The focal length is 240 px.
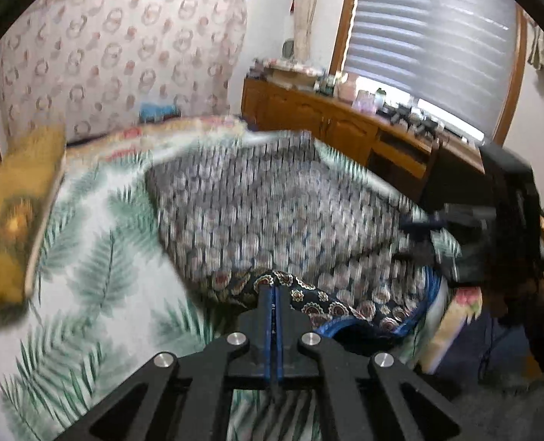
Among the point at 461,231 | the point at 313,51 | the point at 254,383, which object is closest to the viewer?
the point at 254,383

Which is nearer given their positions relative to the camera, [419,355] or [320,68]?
[419,355]

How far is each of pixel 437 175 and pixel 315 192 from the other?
691 mm

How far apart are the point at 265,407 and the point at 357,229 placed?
0.218 m

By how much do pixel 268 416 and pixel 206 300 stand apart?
11.1 cm

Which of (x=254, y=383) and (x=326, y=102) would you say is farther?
(x=326, y=102)

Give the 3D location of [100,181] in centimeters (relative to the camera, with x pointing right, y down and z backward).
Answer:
(-27.3, -6.6, -29.8)

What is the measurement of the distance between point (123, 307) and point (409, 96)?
6.316ft

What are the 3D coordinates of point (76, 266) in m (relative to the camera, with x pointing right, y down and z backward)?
(-0.207, 0.045, -0.180)

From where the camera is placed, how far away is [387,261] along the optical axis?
22.5cm

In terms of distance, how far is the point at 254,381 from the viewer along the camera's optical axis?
62 mm

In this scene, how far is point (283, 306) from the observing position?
103 millimetres

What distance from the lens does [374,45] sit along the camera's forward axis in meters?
1.361

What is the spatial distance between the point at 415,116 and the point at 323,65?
1.023m

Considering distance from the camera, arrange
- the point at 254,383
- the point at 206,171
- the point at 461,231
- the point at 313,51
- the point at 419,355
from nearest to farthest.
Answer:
the point at 254,383 < the point at 419,355 < the point at 461,231 < the point at 206,171 < the point at 313,51

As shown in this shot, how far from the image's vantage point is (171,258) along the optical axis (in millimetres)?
216

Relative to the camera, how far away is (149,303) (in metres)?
0.174

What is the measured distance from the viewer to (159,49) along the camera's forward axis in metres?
1.392

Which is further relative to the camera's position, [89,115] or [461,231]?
[89,115]

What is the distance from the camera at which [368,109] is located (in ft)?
4.457

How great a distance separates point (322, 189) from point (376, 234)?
4.37 inches

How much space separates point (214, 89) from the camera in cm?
190.2

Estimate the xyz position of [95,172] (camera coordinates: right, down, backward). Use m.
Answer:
(-0.307, -0.089, -0.319)
